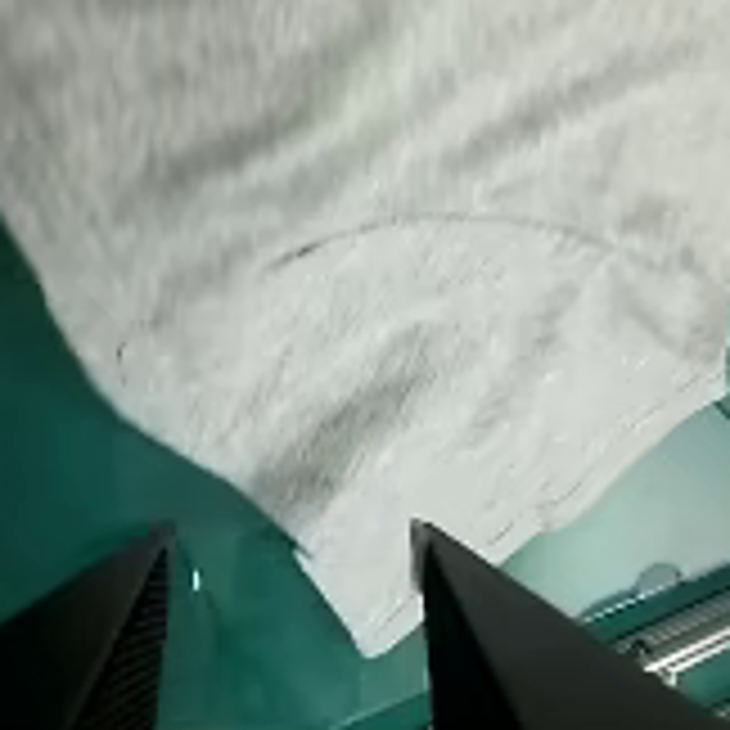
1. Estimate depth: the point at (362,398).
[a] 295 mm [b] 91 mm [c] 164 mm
a
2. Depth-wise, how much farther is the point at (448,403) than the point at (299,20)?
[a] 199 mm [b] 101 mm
b
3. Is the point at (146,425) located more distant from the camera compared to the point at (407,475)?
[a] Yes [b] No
b
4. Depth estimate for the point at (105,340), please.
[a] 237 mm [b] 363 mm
a
